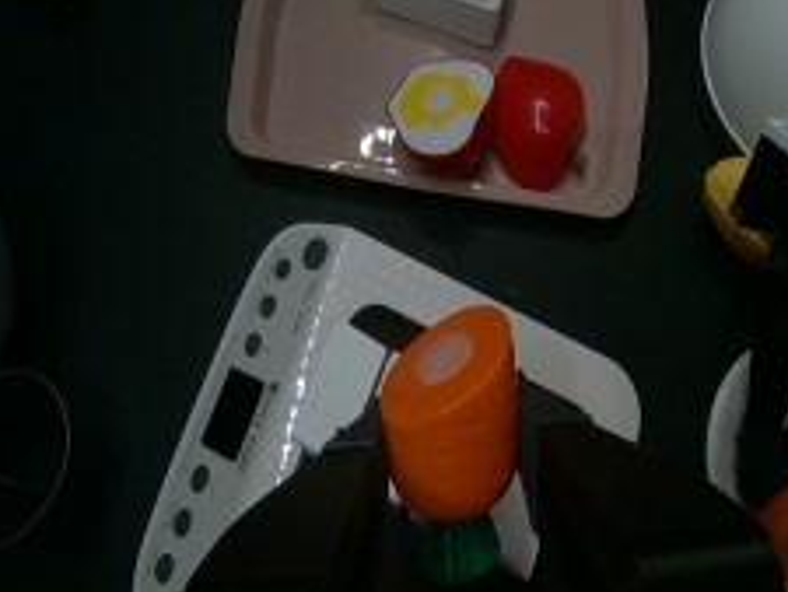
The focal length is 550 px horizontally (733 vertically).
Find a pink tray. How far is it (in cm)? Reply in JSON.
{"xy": [316, 64], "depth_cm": 31.5}
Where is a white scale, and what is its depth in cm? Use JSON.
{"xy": [288, 369], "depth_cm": 22.7}
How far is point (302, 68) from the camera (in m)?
0.314
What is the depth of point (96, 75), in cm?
31.2
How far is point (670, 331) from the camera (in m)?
0.272
